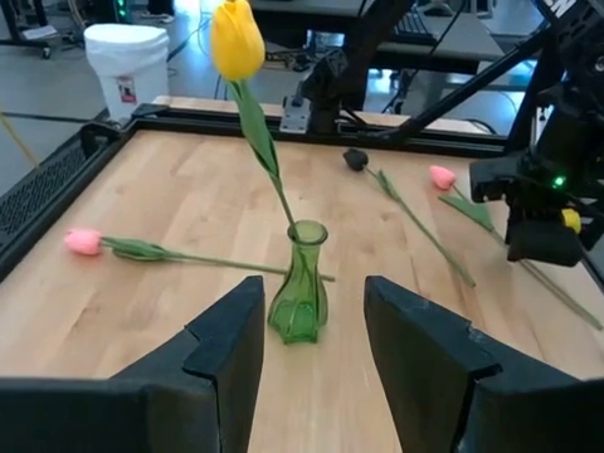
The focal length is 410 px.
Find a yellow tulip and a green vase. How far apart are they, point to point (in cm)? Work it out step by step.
Yellow tulip: pixel (238, 43), depth ≈ 23.5 cm
Green vase: pixel (298, 307), depth ≈ 41.5 cm
Gap across the image ≈ 19.2 cm
Depth gap = 41.5 − 23.5 = 18.0 cm
Total distance = √(gap across the image² + depth gap²) = √(19.2² + 18.0²) = 26.3 cm
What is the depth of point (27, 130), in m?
2.780
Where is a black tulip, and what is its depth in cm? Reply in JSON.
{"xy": [355, 156], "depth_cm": 71.0}
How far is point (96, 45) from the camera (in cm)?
228.4
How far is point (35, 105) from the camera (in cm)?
310.1
